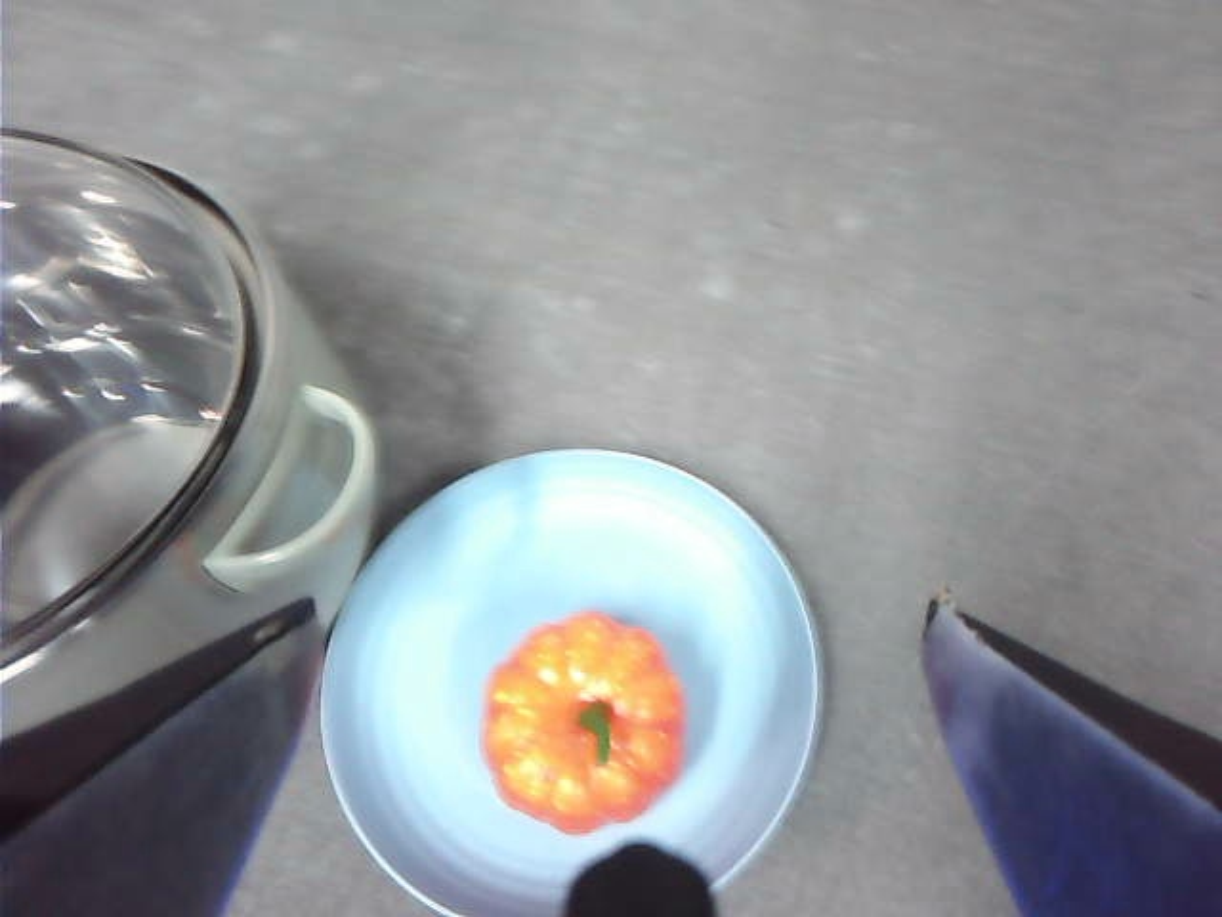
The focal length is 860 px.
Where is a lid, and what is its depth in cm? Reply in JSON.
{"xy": [121, 367], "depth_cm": 40.3}
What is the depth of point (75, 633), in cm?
24.8
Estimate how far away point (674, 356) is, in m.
0.453
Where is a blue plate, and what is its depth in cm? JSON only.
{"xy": [545, 535], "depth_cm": 40.2}
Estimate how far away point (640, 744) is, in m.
0.306
